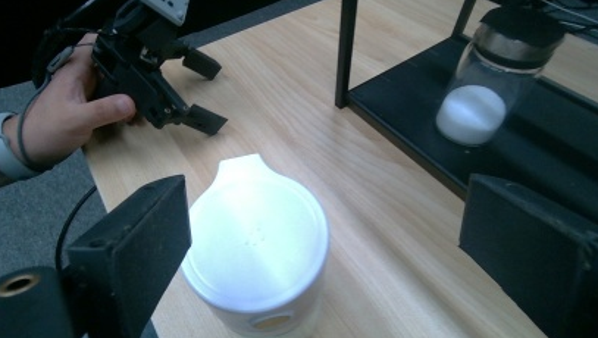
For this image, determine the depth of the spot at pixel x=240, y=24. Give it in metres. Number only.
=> 1.496
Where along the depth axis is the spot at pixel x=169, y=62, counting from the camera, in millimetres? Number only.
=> 413
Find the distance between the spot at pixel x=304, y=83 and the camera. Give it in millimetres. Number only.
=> 384
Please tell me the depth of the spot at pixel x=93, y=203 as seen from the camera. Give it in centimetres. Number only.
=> 97.5
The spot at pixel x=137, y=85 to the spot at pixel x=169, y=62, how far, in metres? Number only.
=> 0.157
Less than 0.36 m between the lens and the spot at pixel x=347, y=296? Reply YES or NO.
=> YES.
